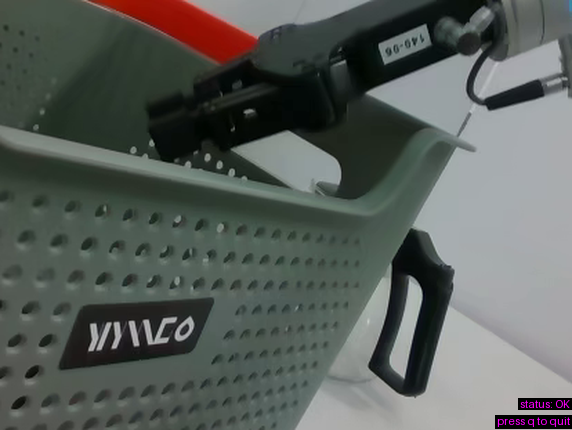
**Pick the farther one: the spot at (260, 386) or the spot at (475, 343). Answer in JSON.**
{"estimate": "spot at (475, 343)"}

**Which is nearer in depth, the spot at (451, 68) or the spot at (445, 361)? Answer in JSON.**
{"estimate": "spot at (445, 361)"}

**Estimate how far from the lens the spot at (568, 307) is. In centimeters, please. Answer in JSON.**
{"estimate_cm": 93.1}

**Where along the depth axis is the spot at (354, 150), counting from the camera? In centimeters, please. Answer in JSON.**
{"estimate_cm": 43.2}

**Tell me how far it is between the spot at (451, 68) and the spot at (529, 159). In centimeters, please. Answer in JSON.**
{"estimate_cm": 14.3}

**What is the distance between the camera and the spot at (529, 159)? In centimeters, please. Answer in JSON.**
{"estimate_cm": 95.5}

